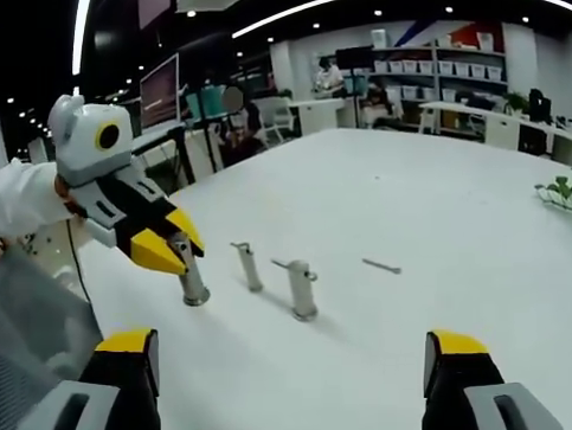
Question: Report the depth value at the spot at [436, 83]. (in cm) Digits only.
Answer: 393

Question: How far away from the viewer does the spot at [352, 353] sit (cm)? Digits only.
Answer: 19

Question: Depth of the spot at [249, 153] from the viewer (cm)? Digits only.
Answer: 252

